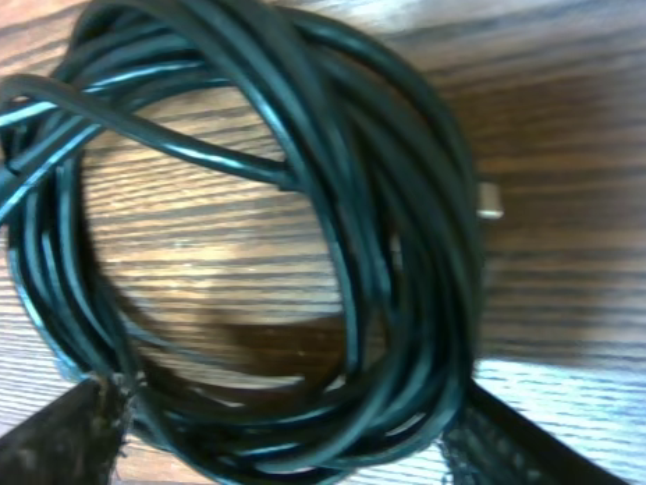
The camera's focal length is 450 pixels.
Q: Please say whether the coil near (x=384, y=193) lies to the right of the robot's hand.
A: yes
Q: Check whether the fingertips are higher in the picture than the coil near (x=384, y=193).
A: No.
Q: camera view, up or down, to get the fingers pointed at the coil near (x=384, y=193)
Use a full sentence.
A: Going by the hand-eye camera, the hand must shift toward the coil near (x=384, y=193) up.
